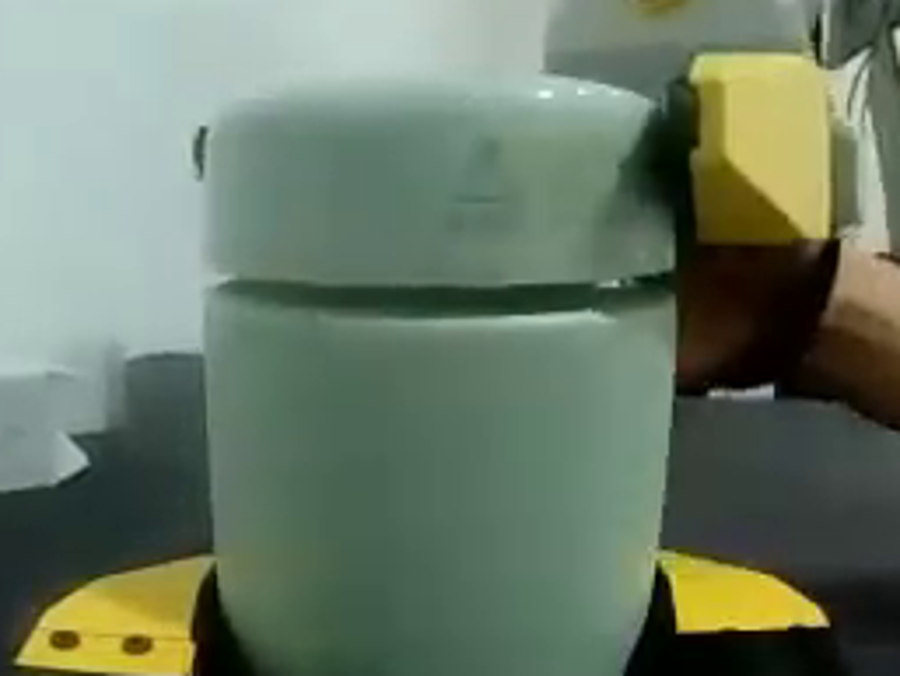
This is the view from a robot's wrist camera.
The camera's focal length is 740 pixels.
1. is the lid near (442, 187) thinner than 0.83 centimeters across
(Y/N)
N.
2. Need the lid near (442, 187)'s length. Roughly is fine.
About 5 centimeters, I think.
